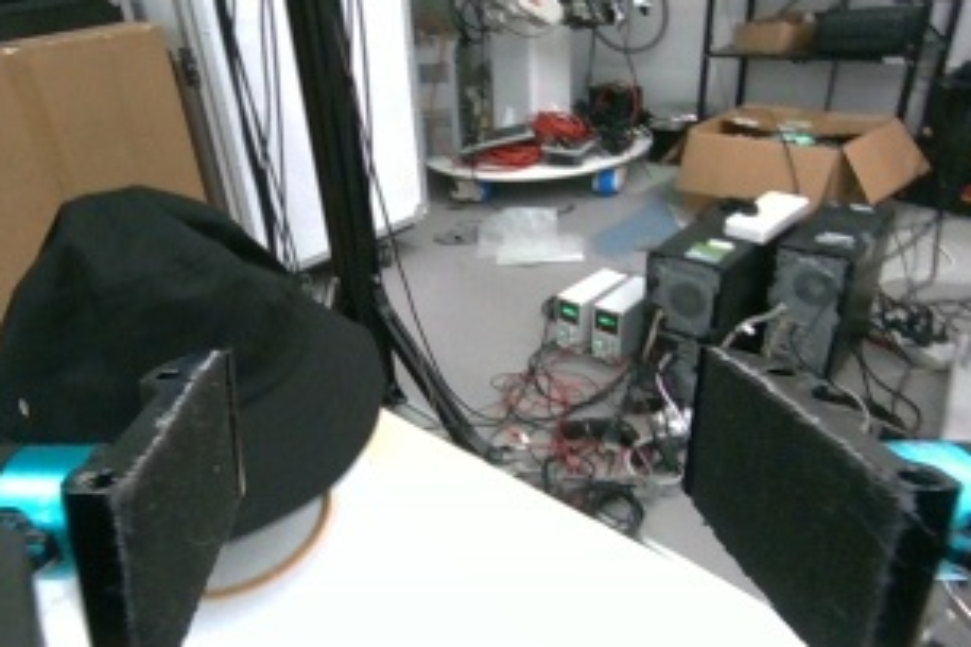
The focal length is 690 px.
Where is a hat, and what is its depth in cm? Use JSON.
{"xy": [151, 285], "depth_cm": 35.9}
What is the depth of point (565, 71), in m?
2.943
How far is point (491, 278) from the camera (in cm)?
232.2
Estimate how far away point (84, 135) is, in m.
1.772
